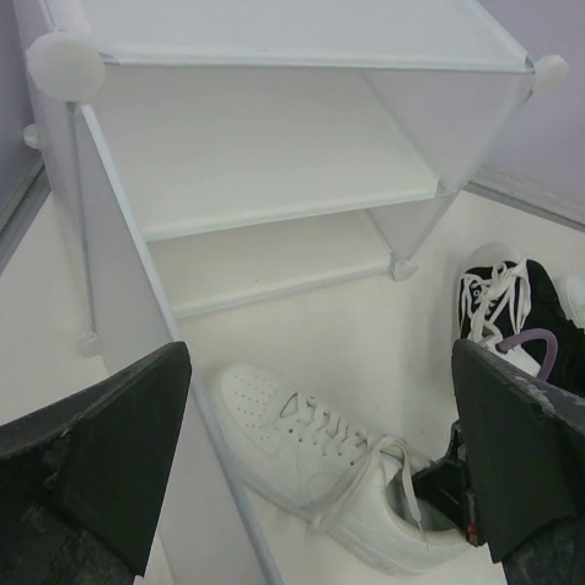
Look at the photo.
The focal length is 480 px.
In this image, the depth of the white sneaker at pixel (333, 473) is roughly 42 cm.
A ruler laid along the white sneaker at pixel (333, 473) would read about 26 cm.
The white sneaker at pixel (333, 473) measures 10 cm across.
